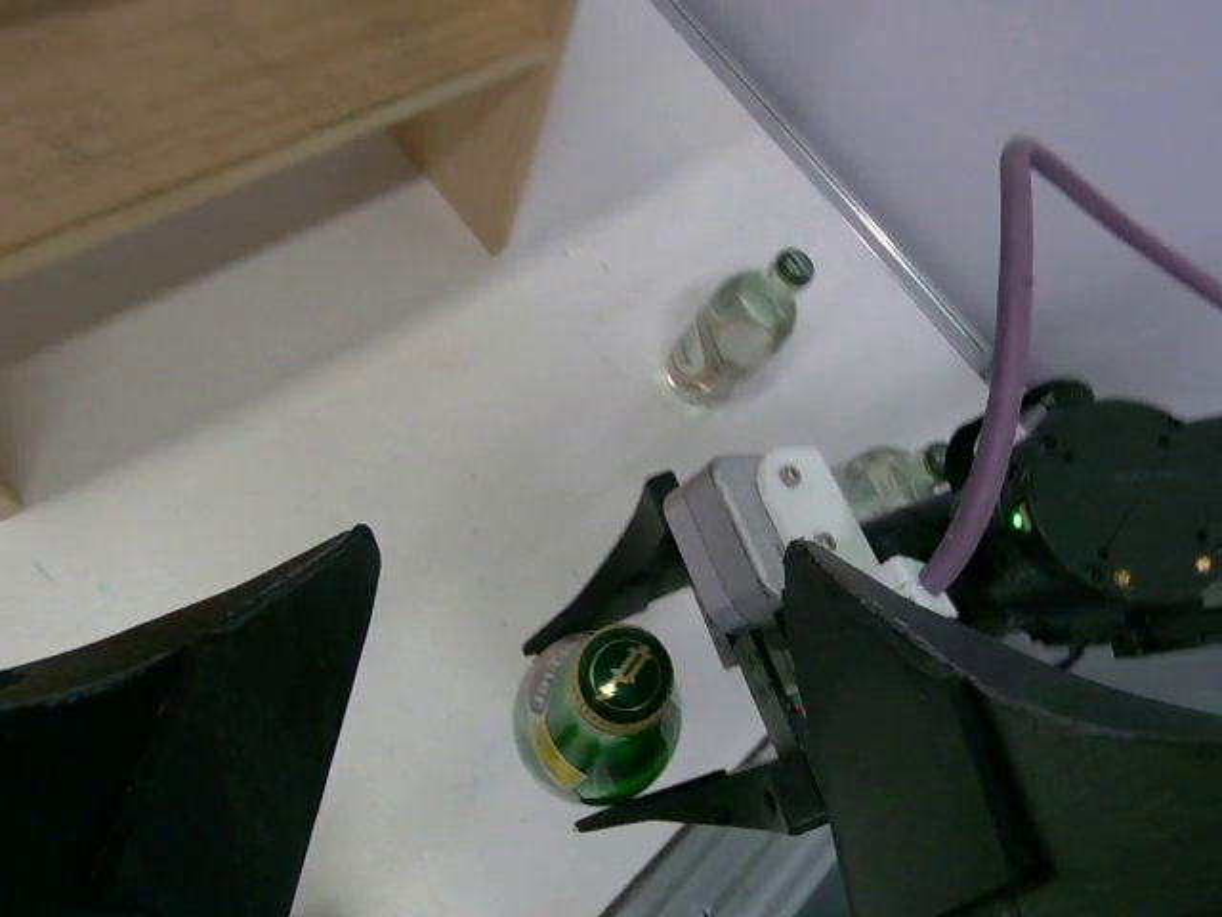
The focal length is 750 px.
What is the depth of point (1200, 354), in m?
0.662
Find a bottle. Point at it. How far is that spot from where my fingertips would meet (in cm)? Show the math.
Where the fingertips would meet: at (578, 552), depth ≈ 14.9 cm
Bottle: at (749, 316), depth ≈ 52.2 cm
Forward = object depth - fingertip depth = 52.2 - 14.9 = 37.3 cm
Right of the fingertips ≈ 10.4 cm
Down from the fingertips ≈ -12.0 cm
Straight-line distance = sqrt(forward^2 + right^2 + down^2) = sqrt(37.3^2 + 10.4^2 + (-12.0)^2) = 40.5 cm
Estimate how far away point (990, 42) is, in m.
0.648
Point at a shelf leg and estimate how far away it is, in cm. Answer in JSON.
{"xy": [472, 144], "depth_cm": 55.3}
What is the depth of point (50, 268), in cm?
50.9
